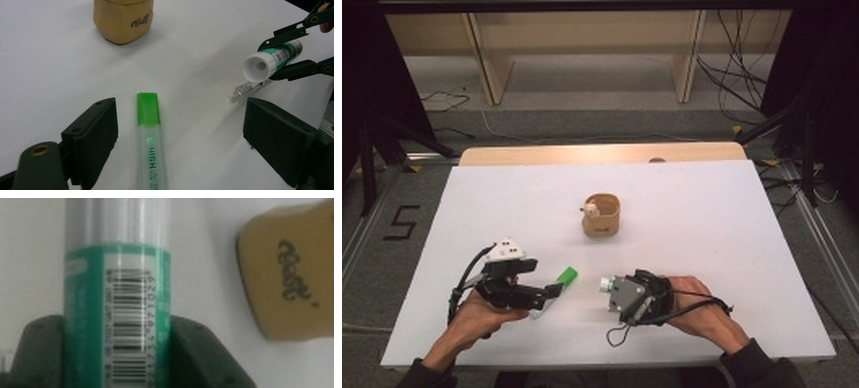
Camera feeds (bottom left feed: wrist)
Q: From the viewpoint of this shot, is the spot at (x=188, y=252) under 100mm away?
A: No.
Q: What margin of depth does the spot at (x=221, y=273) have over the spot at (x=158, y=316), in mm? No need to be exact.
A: About 176mm.
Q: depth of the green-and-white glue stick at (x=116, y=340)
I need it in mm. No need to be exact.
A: About 75mm.
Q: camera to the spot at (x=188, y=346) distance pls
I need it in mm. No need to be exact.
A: About 77mm.
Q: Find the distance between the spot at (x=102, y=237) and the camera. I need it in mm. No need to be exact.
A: About 78mm.
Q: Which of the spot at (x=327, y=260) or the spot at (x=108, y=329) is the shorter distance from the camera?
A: The spot at (x=108, y=329).
